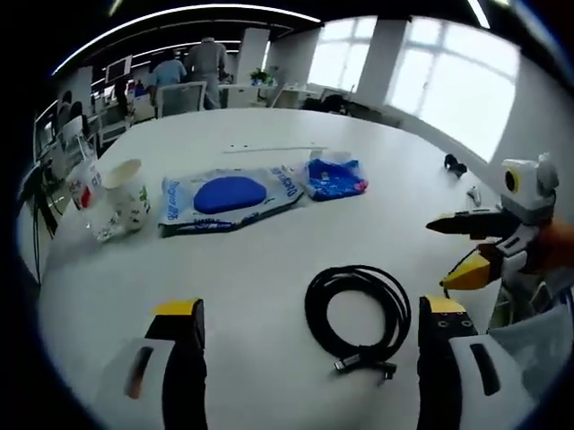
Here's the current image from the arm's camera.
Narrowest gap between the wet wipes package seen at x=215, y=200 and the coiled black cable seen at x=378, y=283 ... 105 millimetres
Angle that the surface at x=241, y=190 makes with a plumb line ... 87°
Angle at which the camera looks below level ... 41°
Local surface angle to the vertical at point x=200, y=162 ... 90°
